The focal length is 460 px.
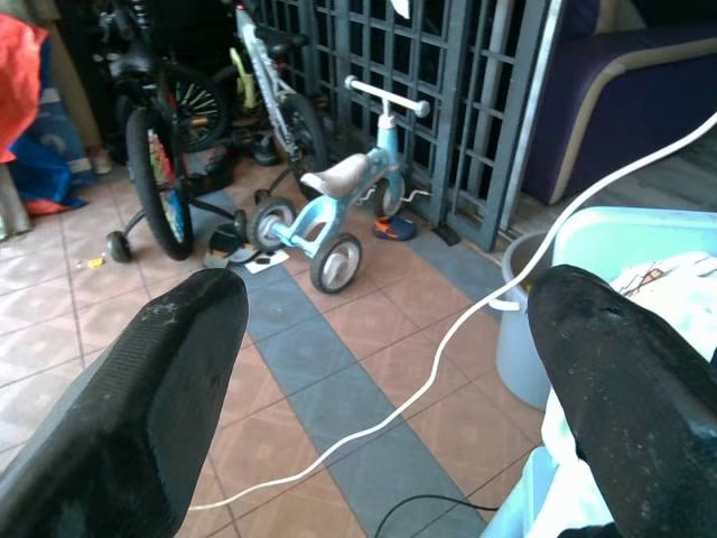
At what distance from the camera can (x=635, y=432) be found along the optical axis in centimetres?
6.6

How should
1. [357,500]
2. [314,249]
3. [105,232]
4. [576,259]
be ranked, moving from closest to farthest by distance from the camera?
1. [576,259]
2. [357,500]
3. [314,249]
4. [105,232]

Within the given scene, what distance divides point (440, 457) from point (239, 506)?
1.281ft

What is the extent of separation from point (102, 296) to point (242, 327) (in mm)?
1332

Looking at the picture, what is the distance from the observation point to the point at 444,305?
1.192 m

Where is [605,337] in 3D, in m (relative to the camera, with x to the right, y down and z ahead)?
(0.039, 0.011, 0.074)

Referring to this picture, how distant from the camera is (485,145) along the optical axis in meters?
1.251

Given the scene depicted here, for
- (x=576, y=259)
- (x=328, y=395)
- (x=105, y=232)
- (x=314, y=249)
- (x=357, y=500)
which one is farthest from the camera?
(x=105, y=232)

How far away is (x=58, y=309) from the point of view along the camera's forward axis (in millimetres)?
1202

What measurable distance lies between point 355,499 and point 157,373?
87.5 centimetres

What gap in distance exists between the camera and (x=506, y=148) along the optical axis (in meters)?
1.160

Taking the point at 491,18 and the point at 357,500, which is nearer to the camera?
the point at 357,500

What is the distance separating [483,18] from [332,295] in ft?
2.587

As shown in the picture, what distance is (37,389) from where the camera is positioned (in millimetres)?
1018

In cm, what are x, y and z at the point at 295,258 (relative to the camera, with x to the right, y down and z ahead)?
(-20.6, -3.1, 135.3)

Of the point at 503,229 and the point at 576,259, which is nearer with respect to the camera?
the point at 576,259

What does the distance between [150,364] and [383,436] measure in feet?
3.035

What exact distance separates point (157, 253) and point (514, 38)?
1.159m

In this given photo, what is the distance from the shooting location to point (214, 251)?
4.379 feet

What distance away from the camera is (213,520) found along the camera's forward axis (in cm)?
80.7

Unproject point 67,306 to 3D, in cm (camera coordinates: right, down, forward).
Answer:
(-80.0, 10.2, 121.2)

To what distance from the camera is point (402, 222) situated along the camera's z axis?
1.414 metres
